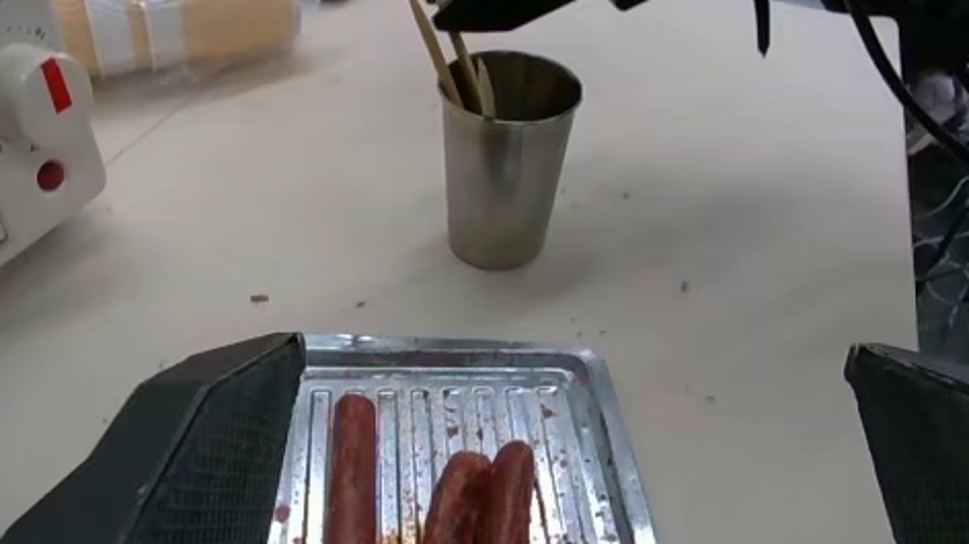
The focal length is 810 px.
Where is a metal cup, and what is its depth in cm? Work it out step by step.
Position in the image: (501, 161)
Edge pixels: (468, 263), (521, 54)
Size in pixels = sqrt((521 - 468)^2 + (263 - 54)^2) = 216 px
True size: about 9.5 cm
Distance = focal length * true size / size in pixels = 810 * 9.5 / 216 = 35.6 cm
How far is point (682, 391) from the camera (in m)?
0.325
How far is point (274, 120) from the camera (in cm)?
46.5
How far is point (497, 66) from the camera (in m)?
0.345
